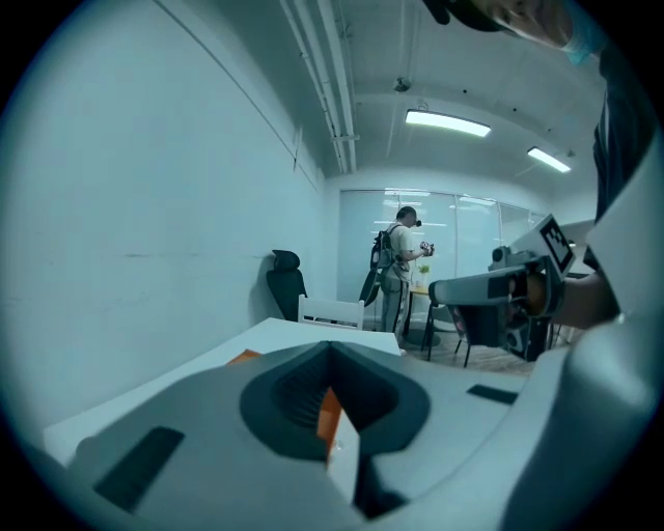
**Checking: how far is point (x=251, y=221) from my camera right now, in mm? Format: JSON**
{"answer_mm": 949}

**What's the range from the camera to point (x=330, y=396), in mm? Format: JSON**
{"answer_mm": 278}

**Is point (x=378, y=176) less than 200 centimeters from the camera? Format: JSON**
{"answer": false}

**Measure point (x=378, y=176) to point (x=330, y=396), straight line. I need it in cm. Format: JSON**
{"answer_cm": 309.2}

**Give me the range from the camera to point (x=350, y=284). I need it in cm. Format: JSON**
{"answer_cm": 273.6}

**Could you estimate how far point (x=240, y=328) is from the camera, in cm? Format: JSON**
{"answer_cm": 85.2}

